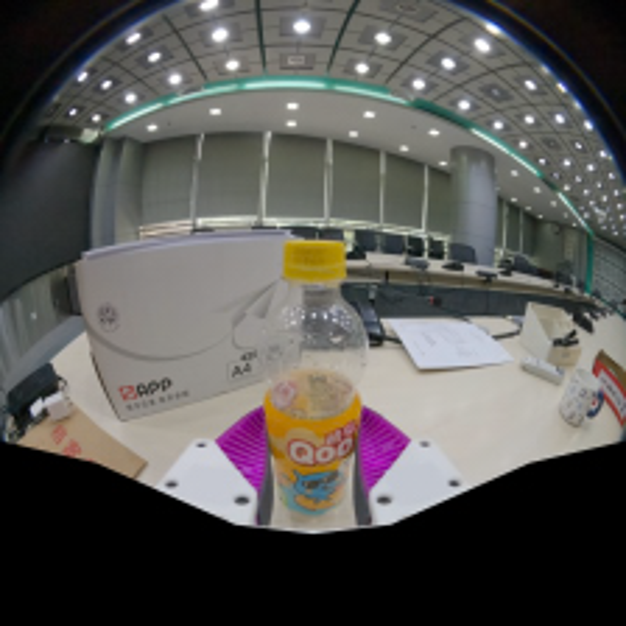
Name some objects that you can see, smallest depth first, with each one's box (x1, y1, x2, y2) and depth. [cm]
1. white paper box: [78, 229, 291, 419]; 25.4 cm
2. white paper sheet: [388, 319, 514, 369]; 48.4 cm
3. black office chair: [450, 243, 478, 265]; 308.8 cm
4. black office chair: [288, 226, 319, 240]; 458.7 cm
5. black office chair: [355, 229, 377, 252]; 487.9 cm
6. black office chair: [380, 235, 405, 254]; 532.1 cm
7. black office chair: [405, 235, 425, 257]; 549.3 cm
8. black office chair: [428, 240, 444, 260]; 568.9 cm

